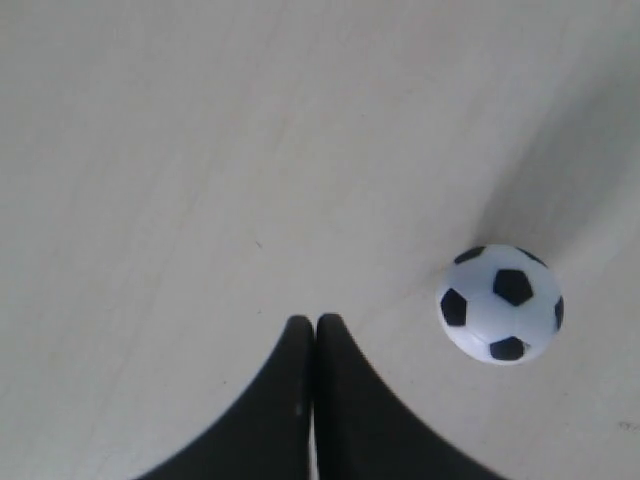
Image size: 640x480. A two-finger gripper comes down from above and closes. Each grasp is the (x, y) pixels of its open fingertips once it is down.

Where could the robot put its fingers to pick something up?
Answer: [[409, 332], [570, 240]]

